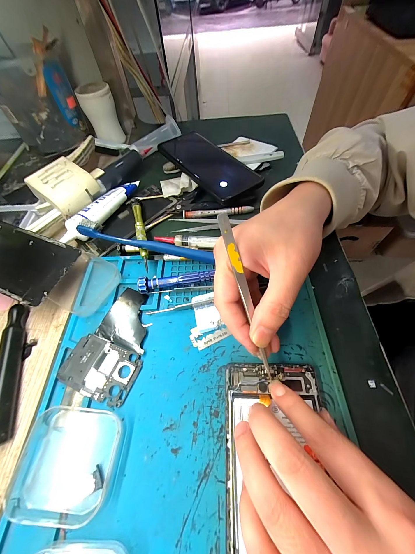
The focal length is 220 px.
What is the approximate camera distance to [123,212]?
30.3 cm

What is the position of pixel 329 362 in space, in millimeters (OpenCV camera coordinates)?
(105, 74, 187)

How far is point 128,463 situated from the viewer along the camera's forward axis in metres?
0.161

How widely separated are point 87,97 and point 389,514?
0.529 meters

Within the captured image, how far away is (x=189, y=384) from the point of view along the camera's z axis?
0.186 m

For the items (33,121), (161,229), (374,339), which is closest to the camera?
(374,339)

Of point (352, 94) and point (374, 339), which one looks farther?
point (352, 94)

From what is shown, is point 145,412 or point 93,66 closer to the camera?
point 145,412

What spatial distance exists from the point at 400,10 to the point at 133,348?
1.259 meters

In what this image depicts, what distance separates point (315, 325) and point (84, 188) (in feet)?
1.015

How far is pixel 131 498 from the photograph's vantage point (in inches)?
5.95

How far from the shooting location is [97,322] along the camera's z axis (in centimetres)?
21.9

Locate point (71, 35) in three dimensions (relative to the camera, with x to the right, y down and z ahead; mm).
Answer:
(-204, -361, 326)

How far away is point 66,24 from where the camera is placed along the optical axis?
0.314 metres

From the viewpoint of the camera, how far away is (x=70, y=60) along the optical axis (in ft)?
1.155

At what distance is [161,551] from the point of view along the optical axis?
5.40 inches

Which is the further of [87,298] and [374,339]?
[87,298]

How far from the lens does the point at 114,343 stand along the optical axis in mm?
205

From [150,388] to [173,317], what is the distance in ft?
0.215

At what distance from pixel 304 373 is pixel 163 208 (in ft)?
0.846

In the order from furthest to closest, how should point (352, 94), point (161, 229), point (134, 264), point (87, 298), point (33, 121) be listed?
point (352, 94), point (33, 121), point (161, 229), point (134, 264), point (87, 298)

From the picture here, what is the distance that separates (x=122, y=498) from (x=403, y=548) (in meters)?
0.158

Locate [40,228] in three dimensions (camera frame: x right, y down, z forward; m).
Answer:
(-0.206, -0.060, 0.268)
